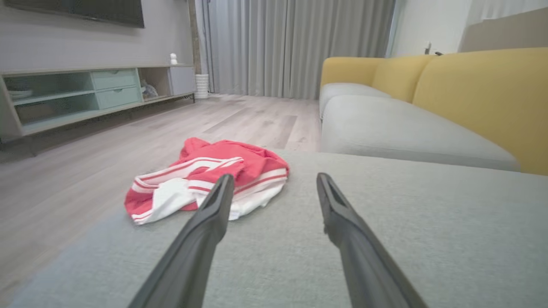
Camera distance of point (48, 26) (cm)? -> Around 143.9 cm
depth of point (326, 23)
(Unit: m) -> Around 3.200 m
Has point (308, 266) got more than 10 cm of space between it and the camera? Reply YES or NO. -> YES
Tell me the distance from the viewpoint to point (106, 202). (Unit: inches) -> Around 35.3 in
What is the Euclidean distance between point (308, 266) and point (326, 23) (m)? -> Around 3.843 m
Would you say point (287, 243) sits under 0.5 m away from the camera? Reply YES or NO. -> YES
